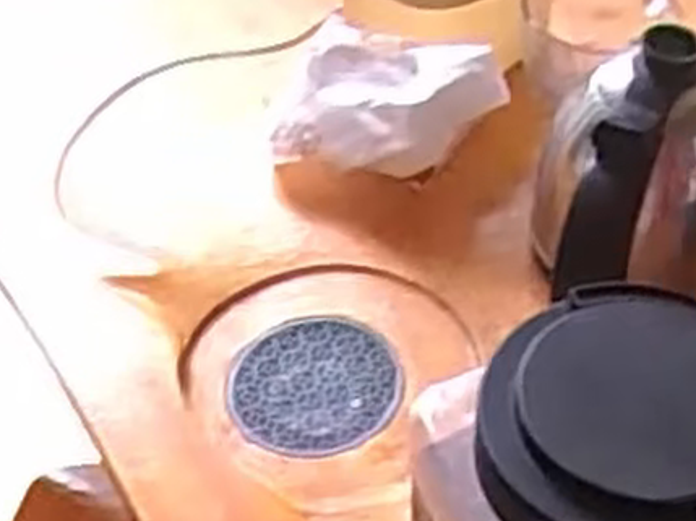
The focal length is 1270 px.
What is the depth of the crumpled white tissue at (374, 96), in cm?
76.6
